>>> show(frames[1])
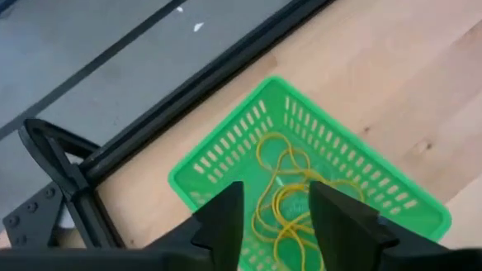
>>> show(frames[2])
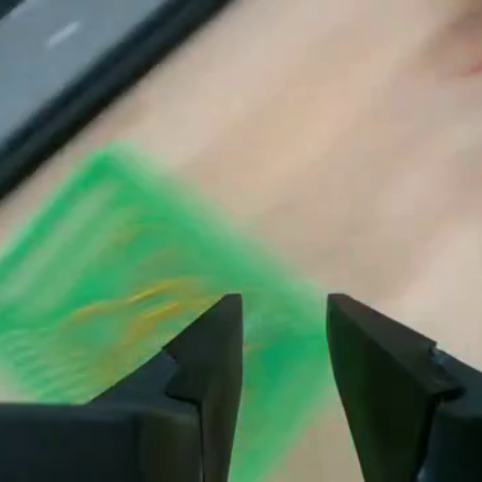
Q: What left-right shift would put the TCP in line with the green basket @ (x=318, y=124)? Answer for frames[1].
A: 37 millimeters right
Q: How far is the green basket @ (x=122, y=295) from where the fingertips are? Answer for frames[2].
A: about 156 millimeters
